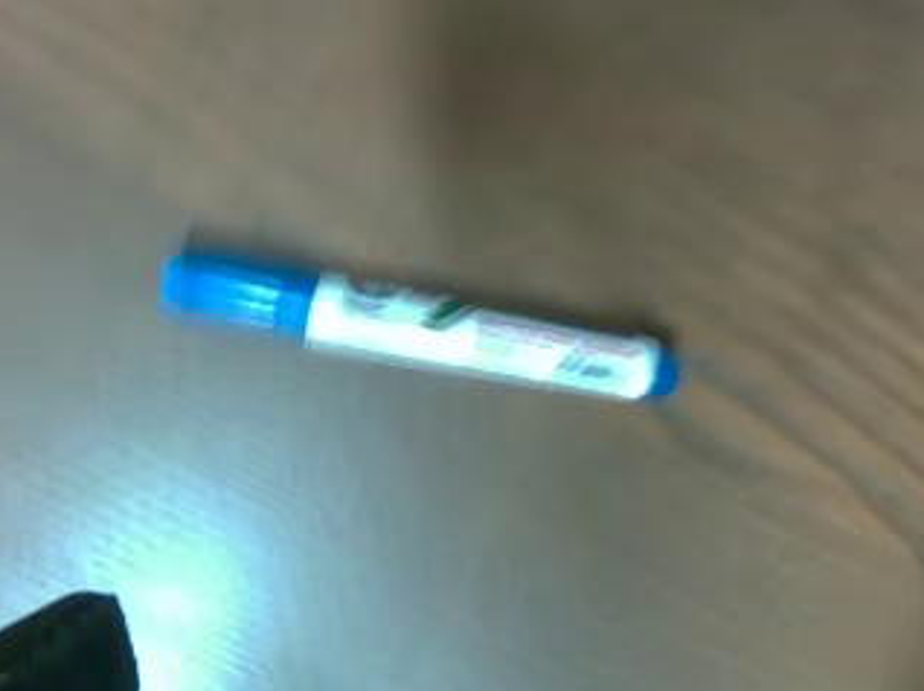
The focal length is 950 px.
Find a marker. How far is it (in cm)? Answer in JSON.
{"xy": [393, 323], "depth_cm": 25.4}
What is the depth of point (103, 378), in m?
0.253
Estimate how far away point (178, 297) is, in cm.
24.5
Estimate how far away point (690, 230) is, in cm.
27.7
